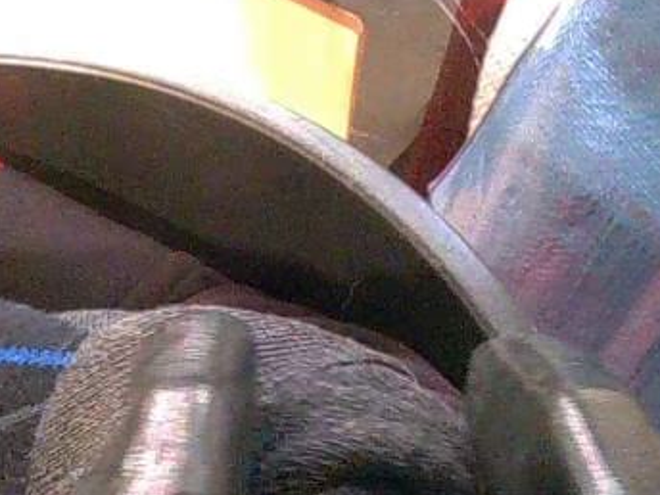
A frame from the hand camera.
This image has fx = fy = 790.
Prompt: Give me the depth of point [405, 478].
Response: Maybe 9.1 cm.

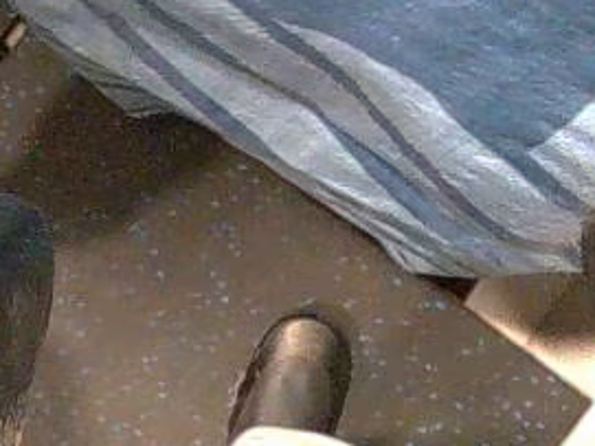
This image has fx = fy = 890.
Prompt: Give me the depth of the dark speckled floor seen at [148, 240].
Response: Maybe 64.1 cm.

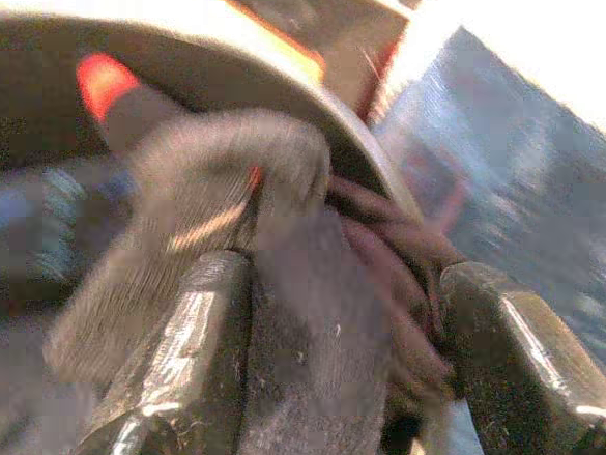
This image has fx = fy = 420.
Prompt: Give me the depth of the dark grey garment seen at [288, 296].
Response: Maybe 9.3 cm.

